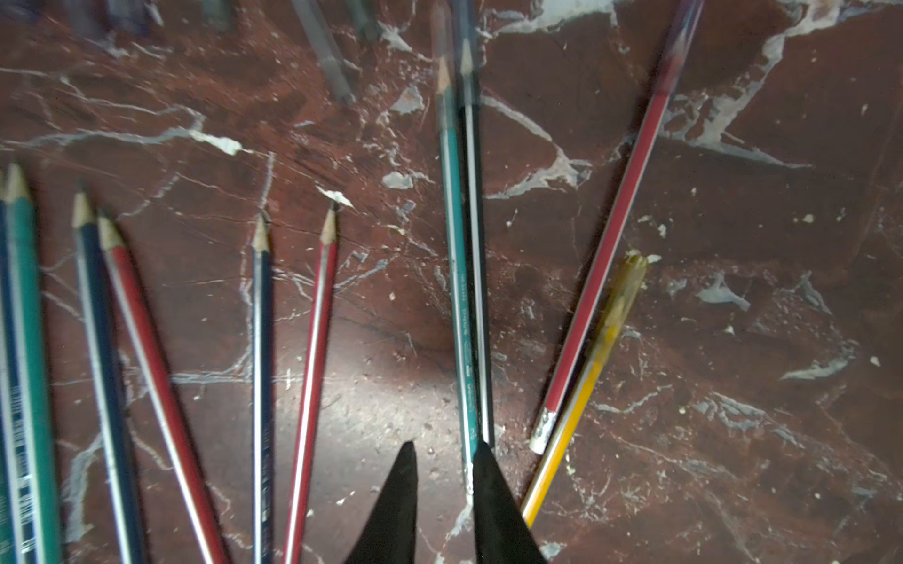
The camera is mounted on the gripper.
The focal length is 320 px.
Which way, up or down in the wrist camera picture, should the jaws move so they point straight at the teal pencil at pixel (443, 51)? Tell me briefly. Up, in the image.
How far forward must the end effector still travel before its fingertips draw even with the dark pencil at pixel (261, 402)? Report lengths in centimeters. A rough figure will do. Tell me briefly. Around 4 centimeters to go.
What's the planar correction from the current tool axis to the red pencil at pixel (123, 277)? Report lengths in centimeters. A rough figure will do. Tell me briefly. Shift 14 centimeters to the left and 3 centimeters up.
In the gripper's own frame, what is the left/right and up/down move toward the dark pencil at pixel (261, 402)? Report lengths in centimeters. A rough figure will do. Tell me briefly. You'd move 8 centimeters to the left and 2 centimeters down.
